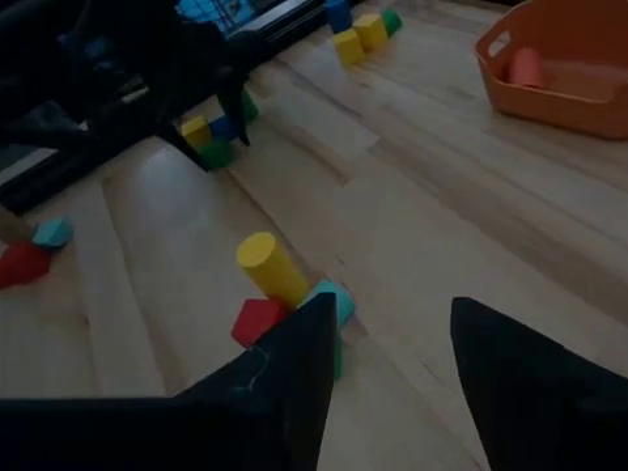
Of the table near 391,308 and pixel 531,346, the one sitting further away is the table near 391,308.
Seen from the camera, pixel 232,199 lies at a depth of forty-five centimetres.
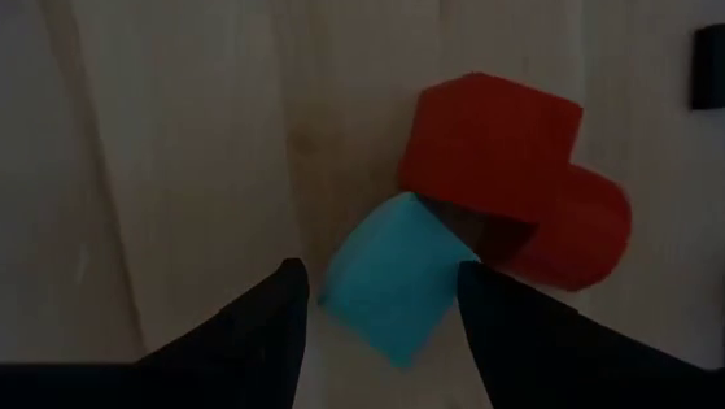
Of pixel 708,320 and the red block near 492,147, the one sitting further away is pixel 708,320.
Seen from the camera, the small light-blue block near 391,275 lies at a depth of ten centimetres.
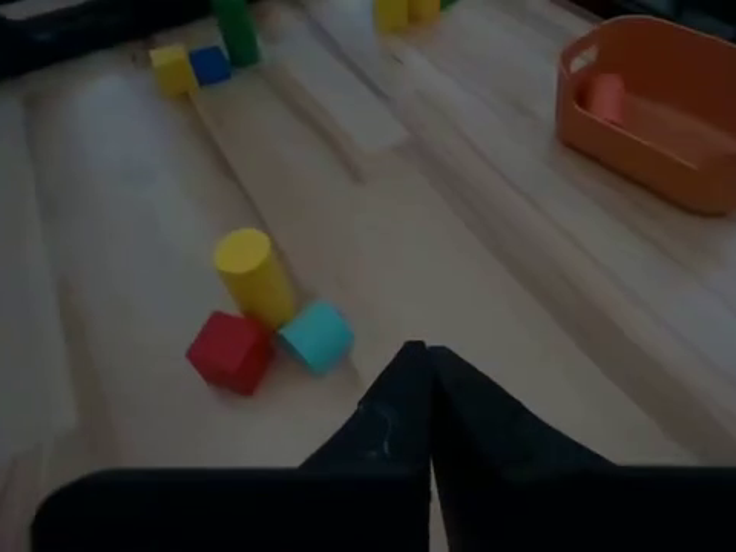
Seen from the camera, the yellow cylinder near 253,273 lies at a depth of twenty-five centimetres.
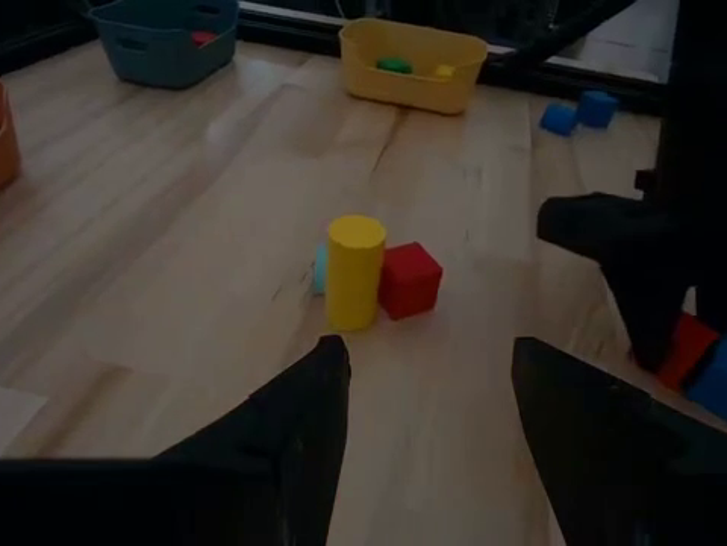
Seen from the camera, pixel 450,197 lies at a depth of thirty-nine centimetres.
